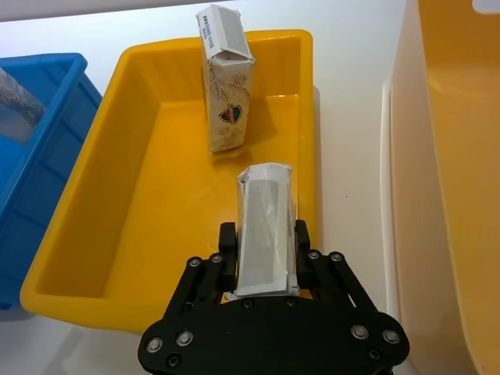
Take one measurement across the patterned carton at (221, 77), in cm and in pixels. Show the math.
Actual span ≈ 3.4 cm
Edge pixels: (204, 79), (251, 74)
Span in pixels = √((251 − 204)² + (79 − 74)²) = 47 px
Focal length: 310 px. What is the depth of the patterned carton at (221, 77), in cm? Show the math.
Depth = focal length × actual span ÷ span in pixels = 310 × 3.4 ÷ 47 = 22.4 cm
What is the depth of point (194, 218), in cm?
26.8
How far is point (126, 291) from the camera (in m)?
0.247
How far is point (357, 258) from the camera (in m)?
0.240
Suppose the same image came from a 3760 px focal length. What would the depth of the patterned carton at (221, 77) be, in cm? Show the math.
Depth = focal length × actual span ÷ span in pixels = 3760 × 3.4 ÷ 47 = 272.0 cm
